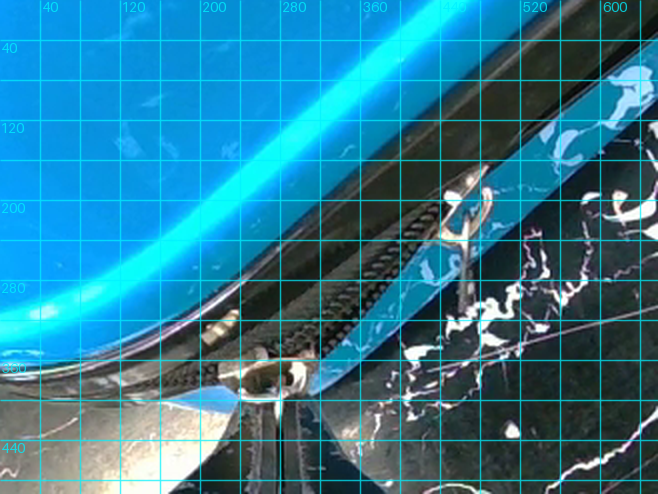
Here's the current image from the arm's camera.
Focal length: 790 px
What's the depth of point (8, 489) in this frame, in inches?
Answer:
10.5 inches
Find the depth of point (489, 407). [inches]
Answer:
9.2 inches
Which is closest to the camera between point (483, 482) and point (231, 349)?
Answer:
point (231, 349)
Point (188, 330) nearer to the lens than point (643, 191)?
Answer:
yes
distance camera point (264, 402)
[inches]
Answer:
5.3 inches
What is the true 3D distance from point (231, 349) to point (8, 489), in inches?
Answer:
6.9 inches
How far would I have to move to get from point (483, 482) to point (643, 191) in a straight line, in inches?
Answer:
4.0 inches
